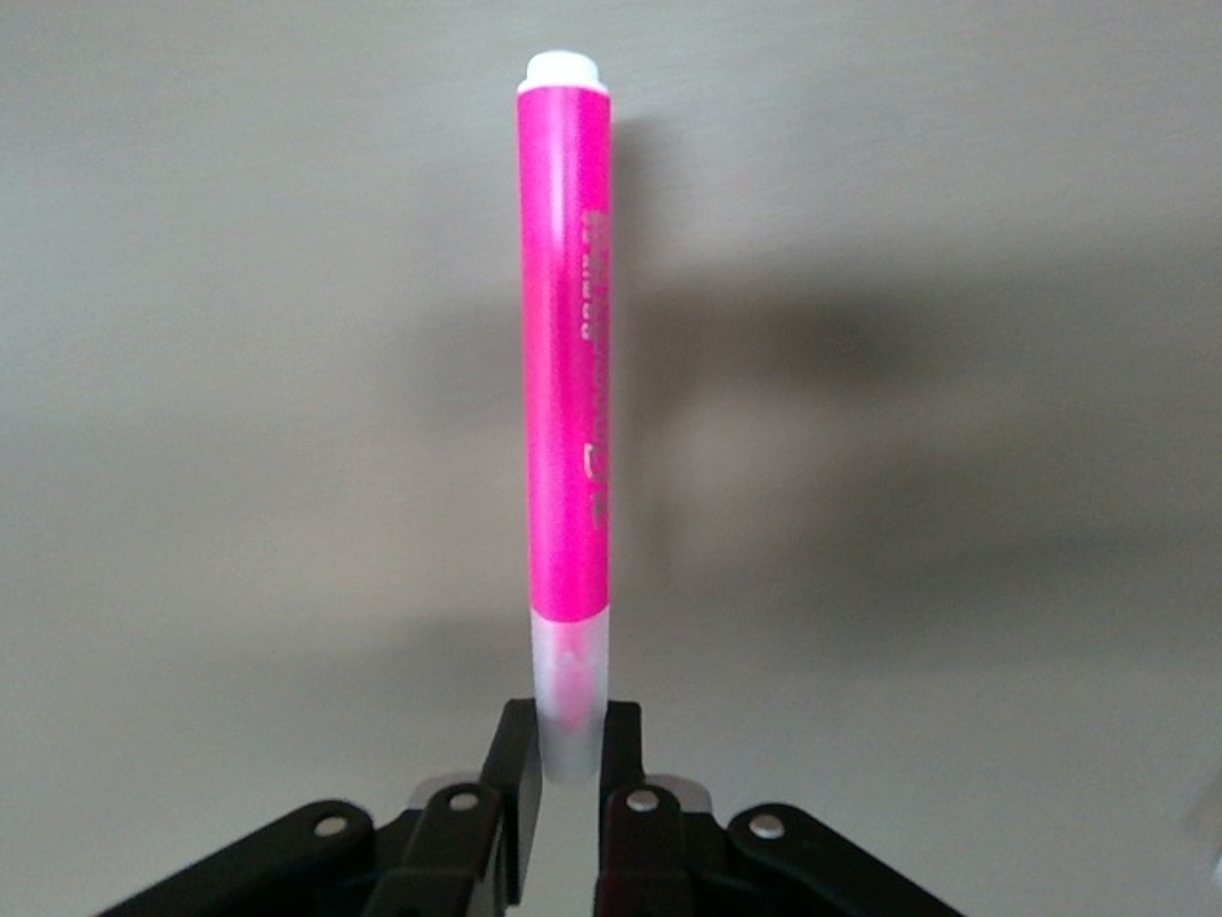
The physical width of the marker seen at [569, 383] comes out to 1.4 centimetres.
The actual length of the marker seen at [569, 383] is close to 13.2 centimetres.
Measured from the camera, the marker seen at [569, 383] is 12.3 centimetres away.
